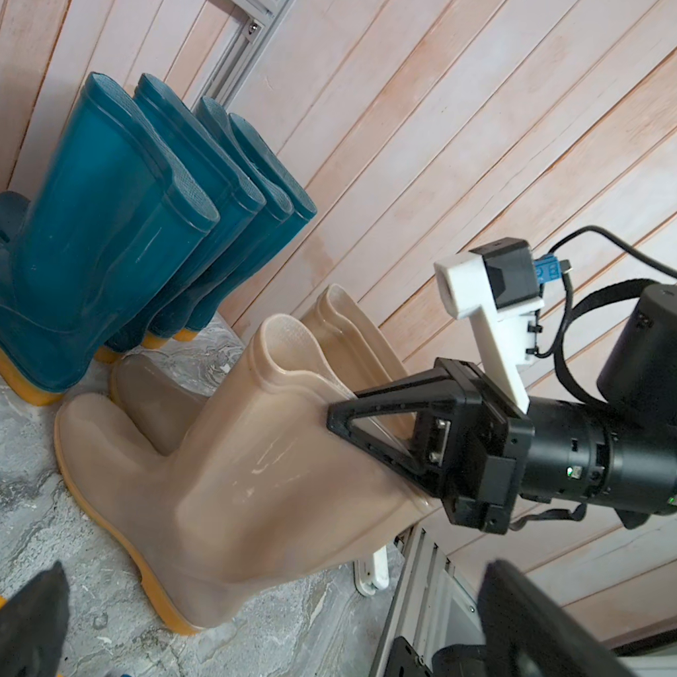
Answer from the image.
Prompt: Is the glossy dark-teal rubber boot near (x=120, y=215) leftwards compared to the claw? Yes or no?
Response: Yes.

Prompt: How far must the jaws travel forward to reach the level of the glossy dark-teal rubber boot near (x=120, y=215) (cm)? A rough figure will do.
Response: 31 centimetres more.

